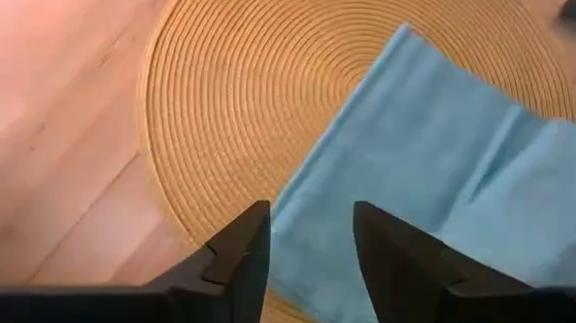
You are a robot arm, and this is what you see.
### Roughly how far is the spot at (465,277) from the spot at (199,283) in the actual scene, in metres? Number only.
0.05

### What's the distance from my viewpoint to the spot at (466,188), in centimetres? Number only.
26

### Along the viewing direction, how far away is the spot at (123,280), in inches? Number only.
9

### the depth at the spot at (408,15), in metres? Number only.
0.29

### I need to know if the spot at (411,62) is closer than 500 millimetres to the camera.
yes

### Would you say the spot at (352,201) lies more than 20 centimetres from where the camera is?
yes

